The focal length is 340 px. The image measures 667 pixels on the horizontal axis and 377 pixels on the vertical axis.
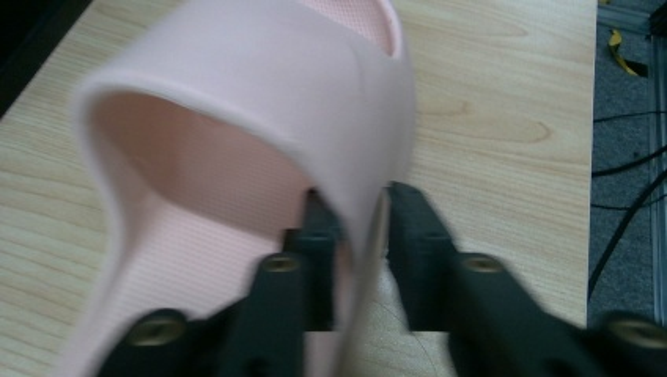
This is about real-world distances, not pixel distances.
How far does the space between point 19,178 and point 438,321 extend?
0.185 metres

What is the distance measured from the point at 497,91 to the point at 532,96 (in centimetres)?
1.8

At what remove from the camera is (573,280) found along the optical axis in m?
0.143

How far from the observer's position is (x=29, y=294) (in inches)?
5.33

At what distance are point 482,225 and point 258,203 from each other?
9.7 cm

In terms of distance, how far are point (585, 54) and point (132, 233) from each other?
24.3 centimetres

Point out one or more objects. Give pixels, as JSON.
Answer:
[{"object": "pink slipper", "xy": [238, 150]}]

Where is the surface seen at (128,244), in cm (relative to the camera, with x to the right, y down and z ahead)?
(-7.9, 2.2, 13.2)

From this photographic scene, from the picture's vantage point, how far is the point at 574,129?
0.170 m

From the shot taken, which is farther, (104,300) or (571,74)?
(571,74)

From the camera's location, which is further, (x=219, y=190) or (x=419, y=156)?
(x=419, y=156)

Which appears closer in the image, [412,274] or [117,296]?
[412,274]

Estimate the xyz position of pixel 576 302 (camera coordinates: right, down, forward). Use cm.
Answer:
(10.0, 4.7, 14.0)

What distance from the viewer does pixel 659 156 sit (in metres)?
0.871

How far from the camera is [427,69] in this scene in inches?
7.16

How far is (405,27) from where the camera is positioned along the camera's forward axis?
7.54 inches

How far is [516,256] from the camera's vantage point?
146 millimetres

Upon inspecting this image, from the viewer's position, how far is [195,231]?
130 millimetres
